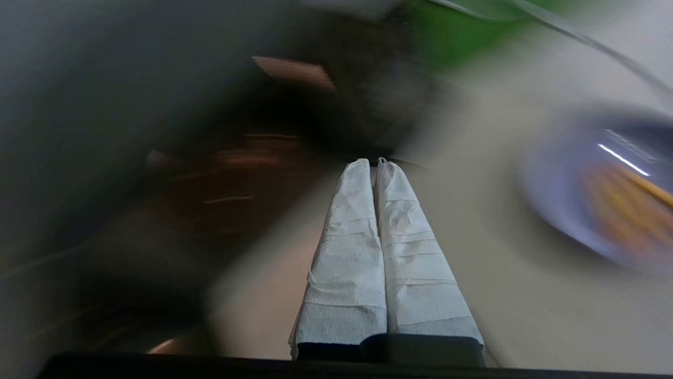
What's the depth of the spot at (636, 147) in this frame? Round it. Answer: 43cm
What distance is the spot at (559, 143) from the camera at? Round it. Answer: 47cm
If you stretched a string from the spot at (555, 288) straight to the spot at (650, 172), how long would it be? Round it. Answer: 19cm
Estimate depth: the spot at (650, 172). Round it. Answer: 42cm
